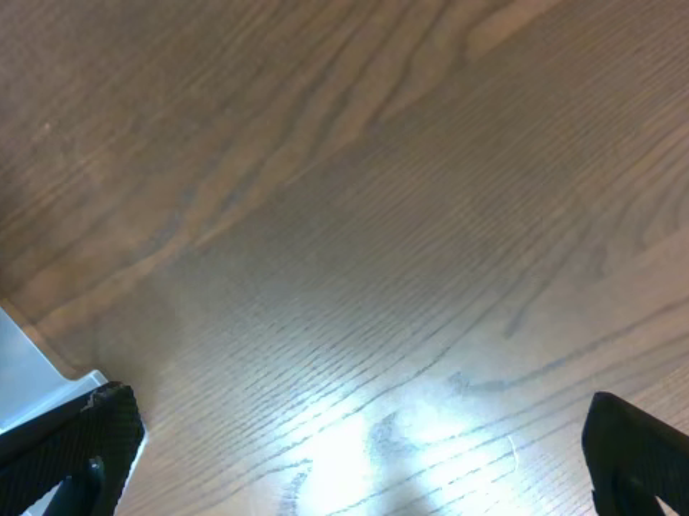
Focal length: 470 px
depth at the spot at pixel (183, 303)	328 millimeters
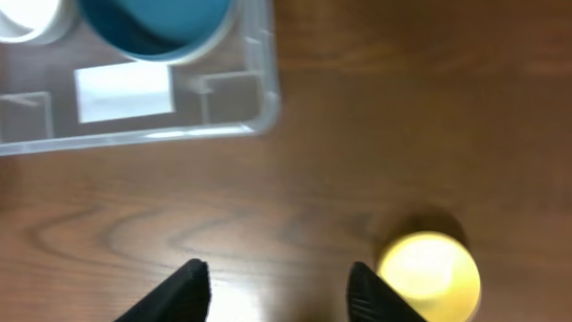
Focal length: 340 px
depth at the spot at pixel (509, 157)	441 millimeters
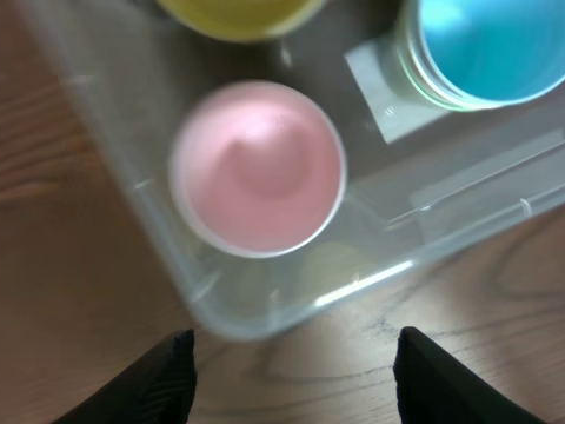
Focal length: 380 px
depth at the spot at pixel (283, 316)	178 millimeters
